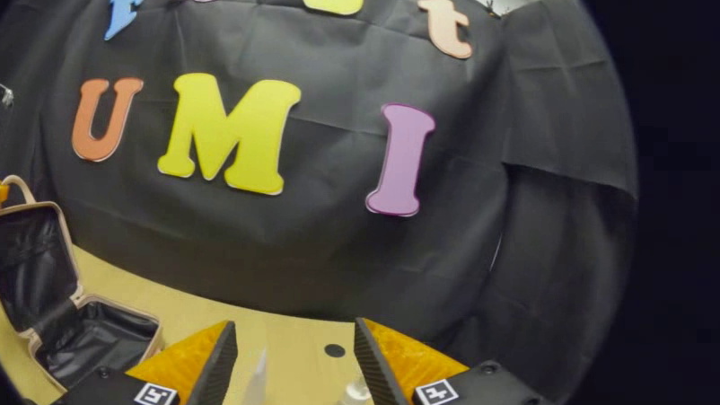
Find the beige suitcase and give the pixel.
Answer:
(30, 264)

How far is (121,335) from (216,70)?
80.1 cm

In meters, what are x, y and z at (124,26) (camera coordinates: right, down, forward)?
(-0.712, -0.708, 0.572)

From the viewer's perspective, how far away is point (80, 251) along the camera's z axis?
657 mm

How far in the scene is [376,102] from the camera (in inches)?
28.99

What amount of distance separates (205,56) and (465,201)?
0.893 m

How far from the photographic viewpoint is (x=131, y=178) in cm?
65.4

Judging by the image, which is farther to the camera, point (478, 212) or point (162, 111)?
point (478, 212)

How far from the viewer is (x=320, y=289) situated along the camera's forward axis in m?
0.787

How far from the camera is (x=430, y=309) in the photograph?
88.2cm

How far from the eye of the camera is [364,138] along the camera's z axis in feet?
2.398

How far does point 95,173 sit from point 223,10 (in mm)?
706

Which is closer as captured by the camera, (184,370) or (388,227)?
(184,370)

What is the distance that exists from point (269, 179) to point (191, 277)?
0.402 meters

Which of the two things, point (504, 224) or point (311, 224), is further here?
point (504, 224)

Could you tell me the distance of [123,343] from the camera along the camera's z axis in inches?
15.17

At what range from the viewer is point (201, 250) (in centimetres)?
71.0

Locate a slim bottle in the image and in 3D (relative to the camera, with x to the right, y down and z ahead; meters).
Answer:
[255, 385], at (-0.136, 0.307, 0.335)

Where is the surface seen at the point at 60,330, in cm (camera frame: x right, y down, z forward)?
(-56.0, 28.6, 28.5)
